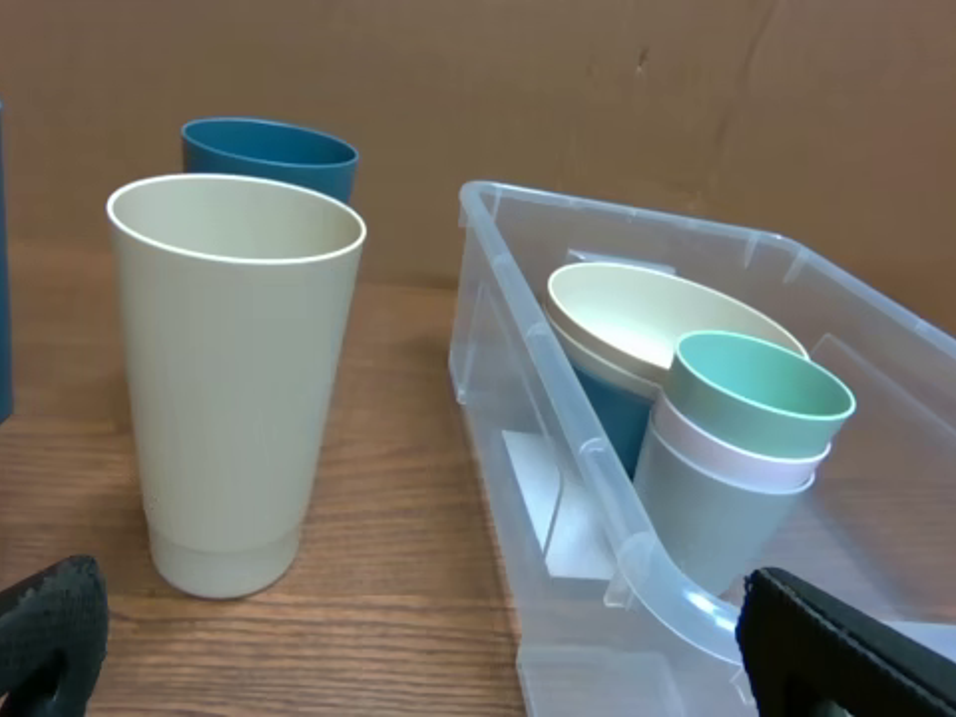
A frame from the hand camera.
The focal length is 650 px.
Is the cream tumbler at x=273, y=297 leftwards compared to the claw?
yes

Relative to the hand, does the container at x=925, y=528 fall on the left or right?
Relative to the end effector, the container at x=925, y=528 falls on the right.

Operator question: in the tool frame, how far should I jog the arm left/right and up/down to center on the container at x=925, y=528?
To line the gripper up with the container at x=925, y=528 in its own frame, it should move 27.9 centimetres to the right and 17.1 centimetres down.

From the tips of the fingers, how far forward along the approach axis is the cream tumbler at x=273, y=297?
In the gripper's forward direction, the gap from the tips to the cream tumbler at x=273, y=297 measures 12.3 centimetres.

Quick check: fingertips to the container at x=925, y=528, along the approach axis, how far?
The gripper's remaining advance to be level with the container at x=925, y=528 is 21.2 centimetres.

